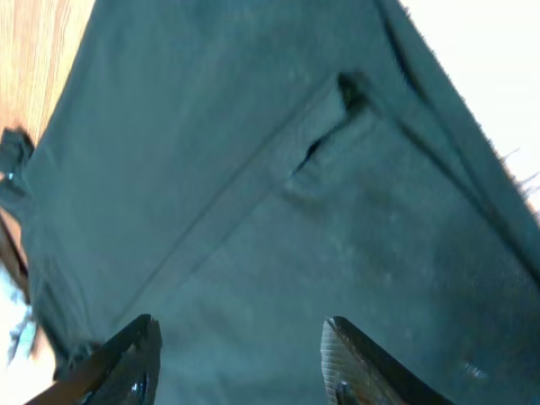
Depth reading at the black cloth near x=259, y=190? Tell me briefly. It's 19.2 centimetres away.
distance left right from fingers to the black cloth? Tell me briefly. Approximately 1.0 centimetres right.
